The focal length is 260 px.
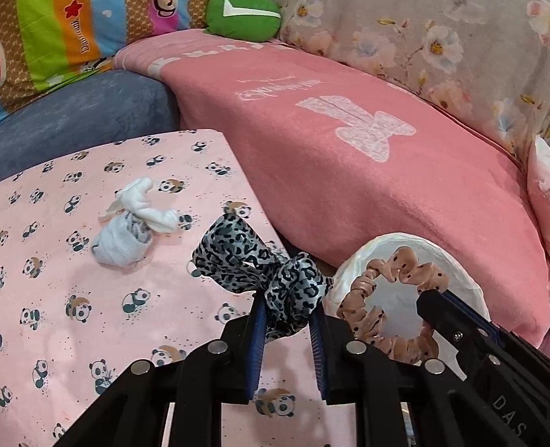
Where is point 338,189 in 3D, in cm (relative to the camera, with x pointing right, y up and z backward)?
(10.4, 5.6, -41.3)

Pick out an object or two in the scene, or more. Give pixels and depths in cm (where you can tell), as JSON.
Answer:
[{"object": "pink panda sheet", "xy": [53, 315]}, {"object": "pink blanket", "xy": [367, 168], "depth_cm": 37.9}, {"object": "grey leopard-print scrunchie", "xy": [258, 268], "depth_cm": 10.3}]

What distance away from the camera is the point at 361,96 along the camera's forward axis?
1.988 feet

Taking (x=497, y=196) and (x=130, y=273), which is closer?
(x=130, y=273)

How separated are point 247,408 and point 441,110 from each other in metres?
1.033

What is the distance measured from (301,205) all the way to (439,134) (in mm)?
447

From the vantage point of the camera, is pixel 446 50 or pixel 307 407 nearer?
pixel 307 407

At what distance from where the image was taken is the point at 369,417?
4.5 centimetres

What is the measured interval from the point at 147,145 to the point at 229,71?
317 millimetres

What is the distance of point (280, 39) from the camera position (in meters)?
1.000

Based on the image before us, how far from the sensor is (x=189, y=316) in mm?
223

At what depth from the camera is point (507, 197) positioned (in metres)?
0.430

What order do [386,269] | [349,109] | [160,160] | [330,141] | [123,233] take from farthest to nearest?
[349,109]
[330,141]
[160,160]
[123,233]
[386,269]

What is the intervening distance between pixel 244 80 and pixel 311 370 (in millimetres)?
565

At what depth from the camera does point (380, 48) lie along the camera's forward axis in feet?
2.466

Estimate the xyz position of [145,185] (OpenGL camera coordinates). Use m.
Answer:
(-0.126, 0.038, -0.228)

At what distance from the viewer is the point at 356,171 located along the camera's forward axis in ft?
1.259

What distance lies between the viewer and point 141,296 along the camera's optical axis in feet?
0.740
